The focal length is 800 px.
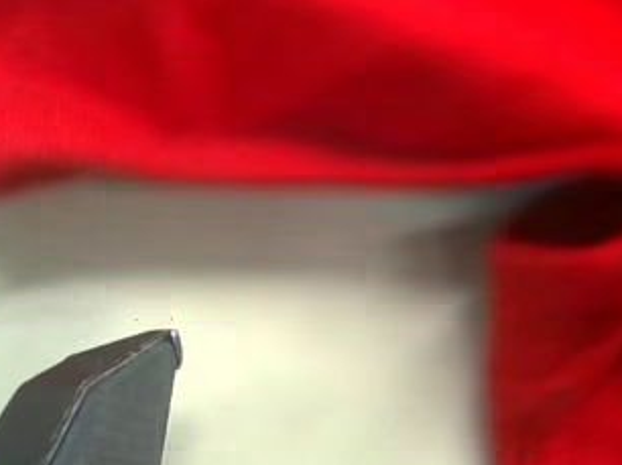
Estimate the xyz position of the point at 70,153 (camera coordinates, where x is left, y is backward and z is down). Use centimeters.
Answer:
(3.0, -10.5, -1.0)

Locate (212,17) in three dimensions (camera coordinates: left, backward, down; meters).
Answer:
(0.013, -0.113, -0.029)

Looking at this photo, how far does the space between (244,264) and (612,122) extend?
5.7 centimetres

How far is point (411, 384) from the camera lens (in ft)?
0.397

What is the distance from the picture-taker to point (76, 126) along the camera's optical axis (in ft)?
0.354

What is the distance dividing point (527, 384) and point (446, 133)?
3.6 centimetres

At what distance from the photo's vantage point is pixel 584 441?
0.107m

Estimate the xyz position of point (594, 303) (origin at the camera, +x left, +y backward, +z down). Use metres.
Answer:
(-0.037, -0.103, 0.009)

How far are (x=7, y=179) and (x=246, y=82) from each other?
0.034m

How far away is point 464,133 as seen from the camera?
0.110m

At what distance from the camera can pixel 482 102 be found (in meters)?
0.109

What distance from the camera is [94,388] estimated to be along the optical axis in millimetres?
74

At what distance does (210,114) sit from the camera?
4.44 inches

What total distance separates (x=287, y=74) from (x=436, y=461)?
0.060m

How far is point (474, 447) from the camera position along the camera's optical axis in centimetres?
11.9

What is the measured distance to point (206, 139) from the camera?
112 millimetres

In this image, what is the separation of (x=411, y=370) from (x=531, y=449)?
0.023 meters
